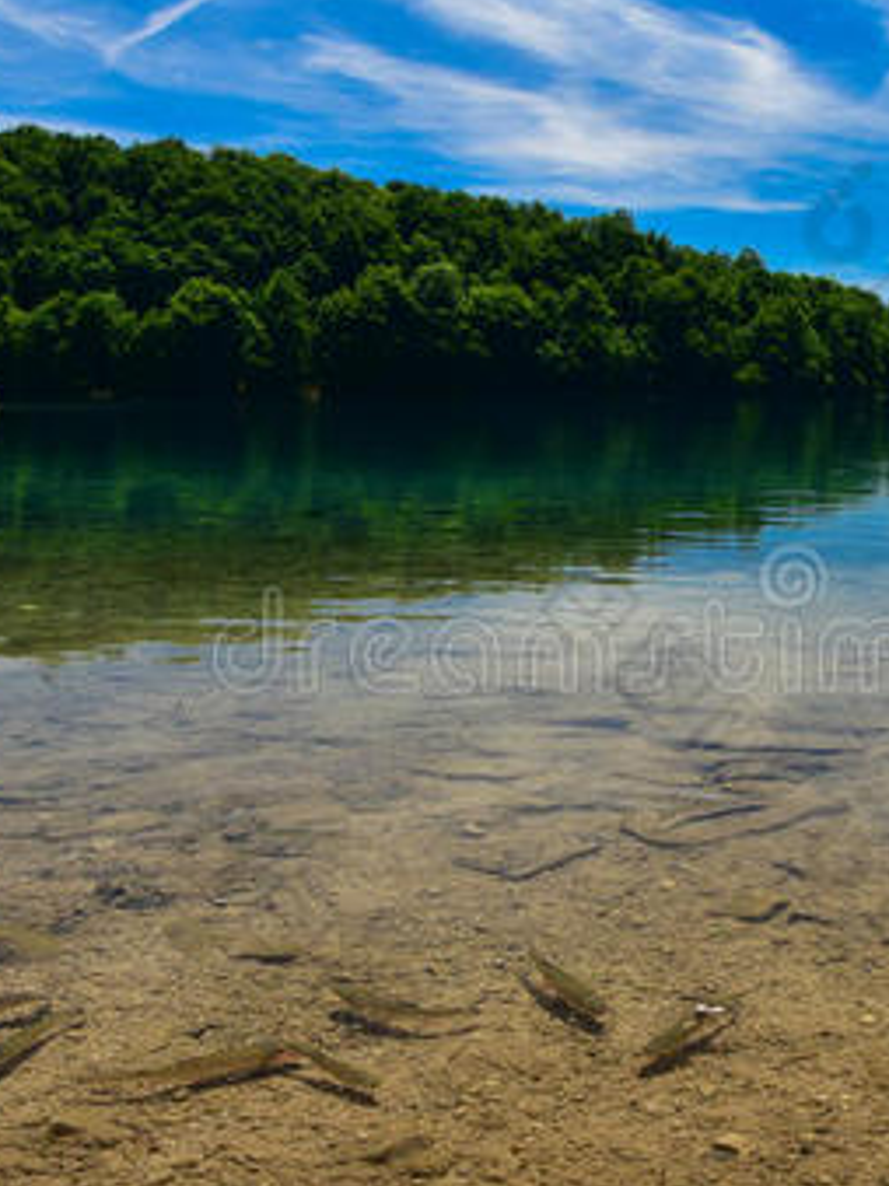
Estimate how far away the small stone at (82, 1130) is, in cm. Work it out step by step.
Edge pixels: (45, 1126), (130, 1134)
Real size: about 33.6 cm
Size in pixels = sqrt((130 - 45)^2 + (1134 - 1126)^2) = 85 px
Focal length: about 1270 px
Distance = focal length * real size / size in pixels = 1270 * 33.6 / 85 = 502.0 cm
